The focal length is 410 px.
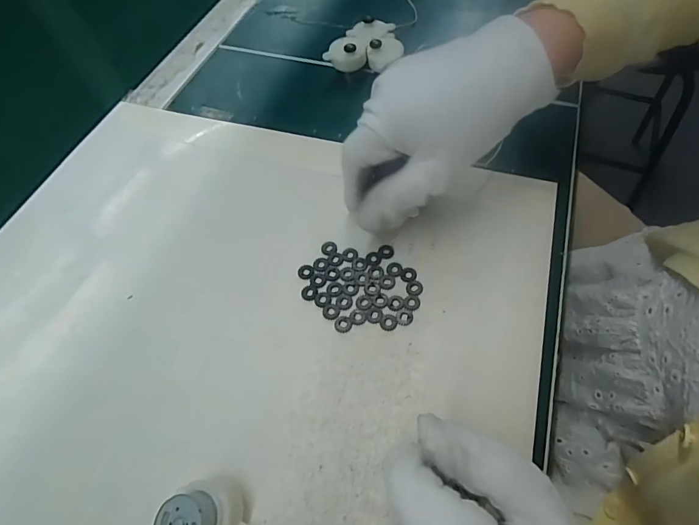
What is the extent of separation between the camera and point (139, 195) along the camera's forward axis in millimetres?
338

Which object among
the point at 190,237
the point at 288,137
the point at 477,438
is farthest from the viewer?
the point at 288,137

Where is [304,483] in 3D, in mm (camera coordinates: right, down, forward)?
(-22, 113, 213)

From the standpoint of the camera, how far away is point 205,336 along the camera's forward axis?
269mm

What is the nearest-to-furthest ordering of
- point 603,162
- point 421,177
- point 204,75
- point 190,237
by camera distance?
point 421,177
point 190,237
point 204,75
point 603,162

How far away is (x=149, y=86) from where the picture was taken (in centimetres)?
39.7

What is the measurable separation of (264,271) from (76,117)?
86.8cm

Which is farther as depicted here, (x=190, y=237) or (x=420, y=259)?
(x=190, y=237)

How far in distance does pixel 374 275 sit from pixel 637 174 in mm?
1058

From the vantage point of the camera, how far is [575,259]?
1.379 feet

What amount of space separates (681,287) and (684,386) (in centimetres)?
6.3

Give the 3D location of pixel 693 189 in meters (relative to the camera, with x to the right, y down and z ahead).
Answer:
(1.122, -0.239, 1.215)

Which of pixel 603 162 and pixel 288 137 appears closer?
pixel 288 137

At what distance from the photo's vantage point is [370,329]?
0.251m

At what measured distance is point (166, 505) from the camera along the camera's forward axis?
0.628 feet

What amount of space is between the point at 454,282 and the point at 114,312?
0.733 ft

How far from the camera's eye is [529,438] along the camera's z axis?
21.1 cm

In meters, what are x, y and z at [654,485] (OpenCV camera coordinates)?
(0.187, 0.136, 0.230)

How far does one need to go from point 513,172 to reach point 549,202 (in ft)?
0.123

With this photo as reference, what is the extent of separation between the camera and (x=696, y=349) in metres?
0.219

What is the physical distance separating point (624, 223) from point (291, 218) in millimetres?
487

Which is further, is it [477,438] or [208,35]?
[208,35]

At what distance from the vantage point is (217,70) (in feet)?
1.329
